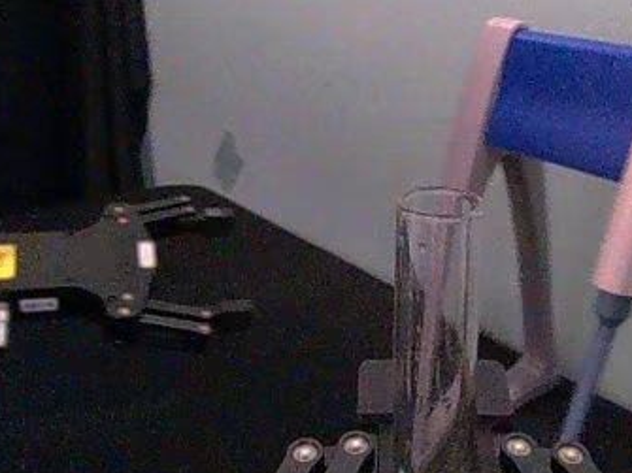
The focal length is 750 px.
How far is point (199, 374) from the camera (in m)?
0.545
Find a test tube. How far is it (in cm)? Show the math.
Location: (432, 274)
Opposite edges: (395, 359), (476, 359)
Apparent span = 476 - 395 = 81 px
Actual span ≈ 1.5 cm
Distance from the camera = focal length × actual span / apparent span = 750 × 1.5 / 81 = 13.9 cm
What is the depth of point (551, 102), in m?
0.404
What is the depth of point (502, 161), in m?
0.469
